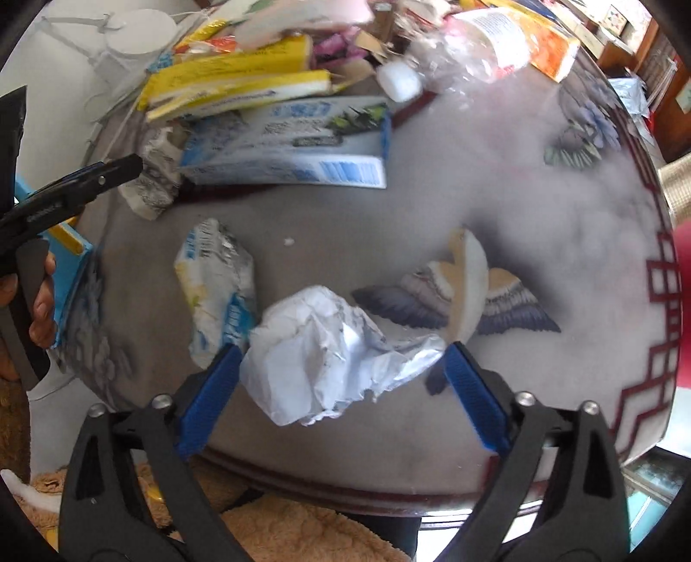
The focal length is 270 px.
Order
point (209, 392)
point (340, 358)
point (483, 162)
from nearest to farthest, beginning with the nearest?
point (209, 392), point (340, 358), point (483, 162)

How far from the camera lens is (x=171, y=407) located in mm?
62

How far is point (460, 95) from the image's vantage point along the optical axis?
0.164m

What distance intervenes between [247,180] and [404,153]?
0.110 meters

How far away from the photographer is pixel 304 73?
0.128 m

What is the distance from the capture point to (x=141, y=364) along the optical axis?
17.5 cm

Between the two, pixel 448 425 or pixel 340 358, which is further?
pixel 448 425

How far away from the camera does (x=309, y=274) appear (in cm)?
15.9

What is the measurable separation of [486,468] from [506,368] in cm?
6.7

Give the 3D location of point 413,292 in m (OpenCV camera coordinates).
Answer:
(0.039, 0.012, 0.145)

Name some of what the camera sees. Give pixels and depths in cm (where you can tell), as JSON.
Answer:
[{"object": "crumpled blue-white packet", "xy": [215, 285], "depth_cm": 13.9}, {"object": "blue tray", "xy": [72, 259]}, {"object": "blue-white box", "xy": [289, 142], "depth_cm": 13.7}, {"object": "crumpled silver-white foil wrapper", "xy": [328, 349], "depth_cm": 10.1}, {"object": "clear plastic bottle", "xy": [457, 57]}]

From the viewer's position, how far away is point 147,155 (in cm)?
15.8

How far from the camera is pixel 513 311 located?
130 mm

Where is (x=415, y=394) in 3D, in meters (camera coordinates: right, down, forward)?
(0.040, 0.069, 0.133)

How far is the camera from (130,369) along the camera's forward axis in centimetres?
17.7

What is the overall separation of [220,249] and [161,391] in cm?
13.8

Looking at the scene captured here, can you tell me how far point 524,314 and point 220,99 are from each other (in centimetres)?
22.2
